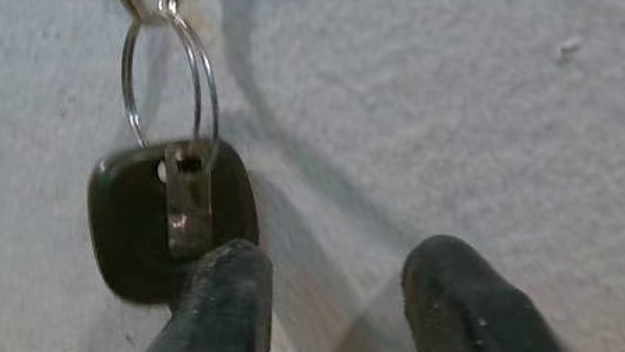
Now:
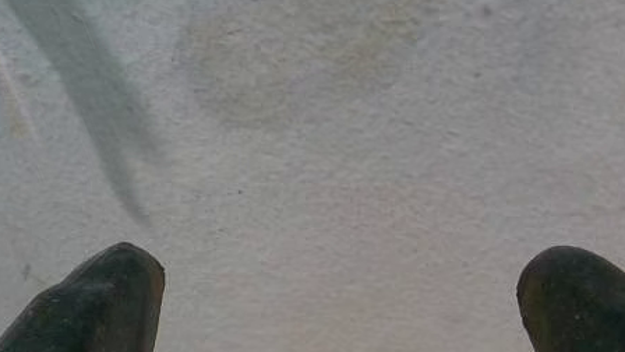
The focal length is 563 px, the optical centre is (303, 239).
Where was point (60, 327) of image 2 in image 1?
on the gripper
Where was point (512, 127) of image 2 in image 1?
out of view
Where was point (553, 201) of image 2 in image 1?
out of view
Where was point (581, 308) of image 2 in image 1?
on the gripper
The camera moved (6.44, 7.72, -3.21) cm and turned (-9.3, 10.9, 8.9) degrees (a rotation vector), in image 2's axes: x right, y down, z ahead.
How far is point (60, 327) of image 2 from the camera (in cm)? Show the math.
Match in image 1: it moves with the camera, so can't triangulate
Estimated depth: about 6.9 cm
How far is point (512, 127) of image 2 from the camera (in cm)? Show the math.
Match in image 1: out of view, so can't triangulate
Estimated depth: about 14.9 cm
